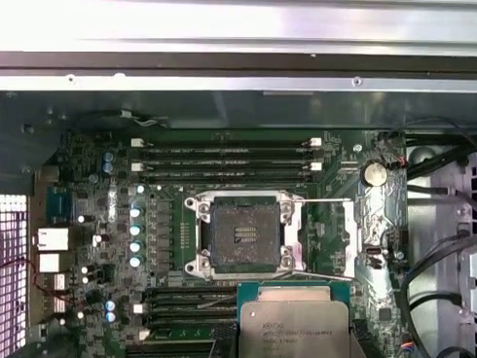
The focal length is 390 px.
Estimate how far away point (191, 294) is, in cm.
32.7
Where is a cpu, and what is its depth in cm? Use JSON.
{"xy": [294, 351], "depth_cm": 15.0}
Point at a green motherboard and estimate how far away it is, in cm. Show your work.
Pixel: (336, 232)
Endpoints: (75, 258), (406, 229)
Size in the image = √((406 - 75)² + (258 - 229)²) = 332 px
Physical size ≈ 28.4 cm
Distance from the camera = focal length × physical size / size in the image = 390 × 28.4 / 332 = 33.4 cm
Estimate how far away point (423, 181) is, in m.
0.362
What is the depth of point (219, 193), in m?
0.332
